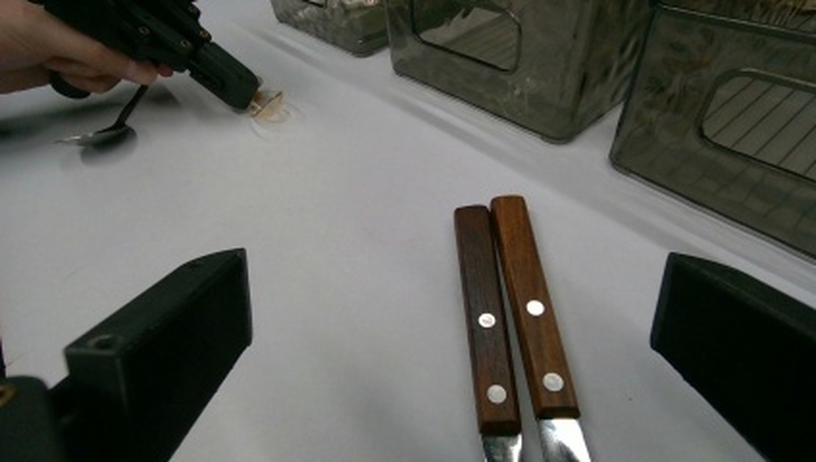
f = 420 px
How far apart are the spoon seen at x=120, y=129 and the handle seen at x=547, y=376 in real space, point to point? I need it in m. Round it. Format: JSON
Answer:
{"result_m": 0.30}
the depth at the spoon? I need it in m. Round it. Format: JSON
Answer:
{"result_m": 0.28}
